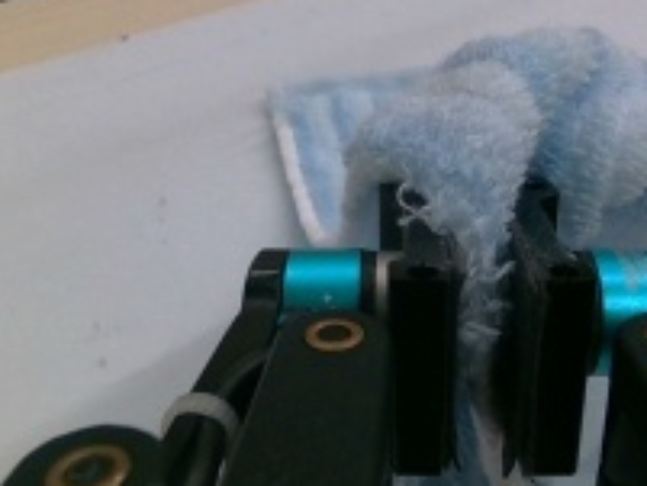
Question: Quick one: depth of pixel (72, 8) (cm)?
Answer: approx. 32.7 centimetres

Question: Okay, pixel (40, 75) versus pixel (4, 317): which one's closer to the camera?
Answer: pixel (4, 317)

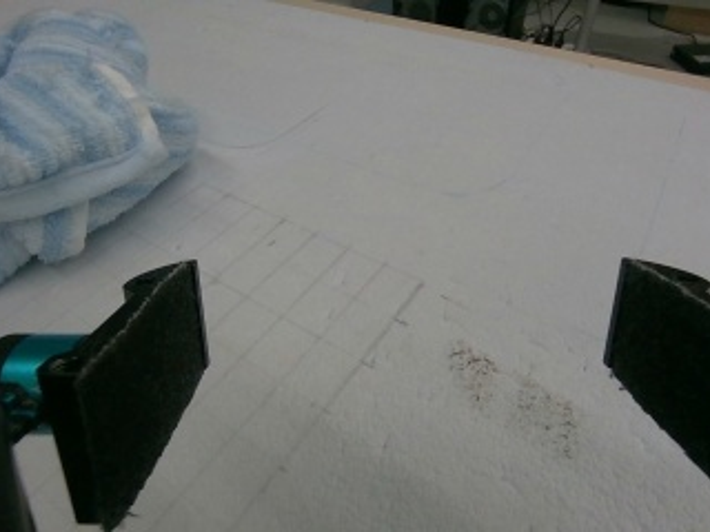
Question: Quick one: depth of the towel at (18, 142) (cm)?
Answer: approx. 18.7 centimetres

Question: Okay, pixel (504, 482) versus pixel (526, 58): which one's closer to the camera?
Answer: pixel (504, 482)

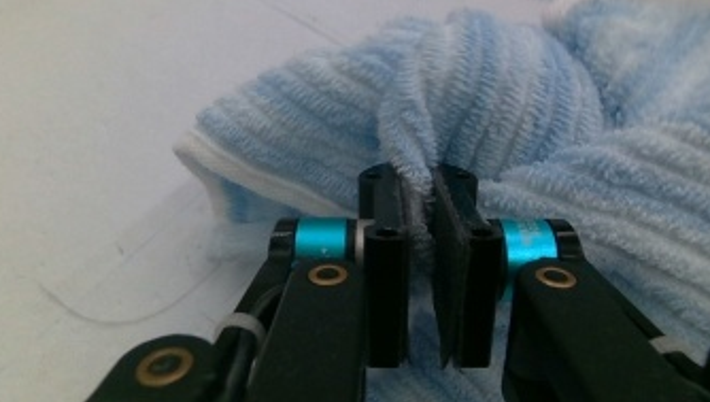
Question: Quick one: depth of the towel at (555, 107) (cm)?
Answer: approx. 12.0 centimetres

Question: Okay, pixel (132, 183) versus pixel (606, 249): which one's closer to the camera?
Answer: pixel (606, 249)

